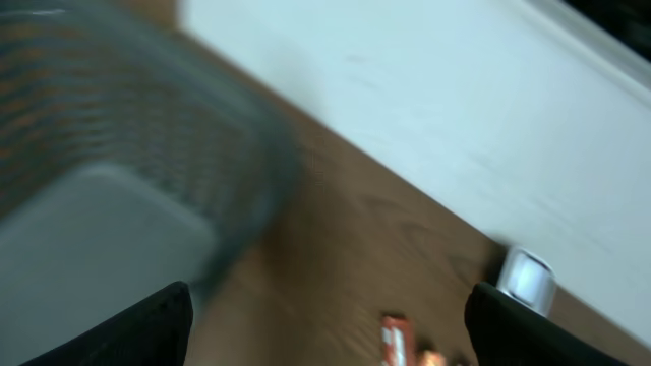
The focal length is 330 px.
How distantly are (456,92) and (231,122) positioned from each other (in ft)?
1.170

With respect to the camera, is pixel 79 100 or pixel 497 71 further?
pixel 497 71

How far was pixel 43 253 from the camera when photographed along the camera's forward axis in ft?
1.273

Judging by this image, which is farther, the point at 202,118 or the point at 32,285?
the point at 32,285

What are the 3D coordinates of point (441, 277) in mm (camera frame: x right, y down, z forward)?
(210, 173, 607)

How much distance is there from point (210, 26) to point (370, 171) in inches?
16.88

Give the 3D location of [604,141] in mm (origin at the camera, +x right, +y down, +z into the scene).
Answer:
(388, -58, 458)

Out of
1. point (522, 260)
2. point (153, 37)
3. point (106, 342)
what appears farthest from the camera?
point (522, 260)

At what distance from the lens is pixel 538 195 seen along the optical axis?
56.5 cm

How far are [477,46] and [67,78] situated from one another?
0.497 m

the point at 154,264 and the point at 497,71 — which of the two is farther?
the point at 497,71

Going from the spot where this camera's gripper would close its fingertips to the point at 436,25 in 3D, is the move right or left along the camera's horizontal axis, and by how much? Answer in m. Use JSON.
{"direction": "right", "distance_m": 0.152}

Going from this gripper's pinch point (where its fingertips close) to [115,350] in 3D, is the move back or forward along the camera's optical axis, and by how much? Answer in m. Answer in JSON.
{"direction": "back", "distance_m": 0.031}

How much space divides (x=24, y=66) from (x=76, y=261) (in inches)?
8.75

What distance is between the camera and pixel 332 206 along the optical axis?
1.961 feet

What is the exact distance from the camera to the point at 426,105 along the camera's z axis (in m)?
0.544

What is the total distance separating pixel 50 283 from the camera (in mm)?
377

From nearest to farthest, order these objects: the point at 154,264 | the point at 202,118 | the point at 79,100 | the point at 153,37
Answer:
the point at 153,37 < the point at 202,118 < the point at 79,100 < the point at 154,264

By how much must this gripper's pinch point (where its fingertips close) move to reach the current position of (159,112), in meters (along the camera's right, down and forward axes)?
(-0.178, -0.109, 0.253)

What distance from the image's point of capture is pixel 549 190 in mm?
548

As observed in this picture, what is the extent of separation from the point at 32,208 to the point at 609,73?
73.6 centimetres

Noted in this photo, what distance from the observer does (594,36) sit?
409mm

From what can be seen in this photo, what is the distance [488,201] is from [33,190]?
0.703m

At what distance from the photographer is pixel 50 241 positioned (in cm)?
39.6

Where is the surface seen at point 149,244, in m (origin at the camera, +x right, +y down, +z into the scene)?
(-0.234, 0.081, 0.431)

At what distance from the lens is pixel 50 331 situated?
357mm

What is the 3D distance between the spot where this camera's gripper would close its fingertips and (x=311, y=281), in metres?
0.442
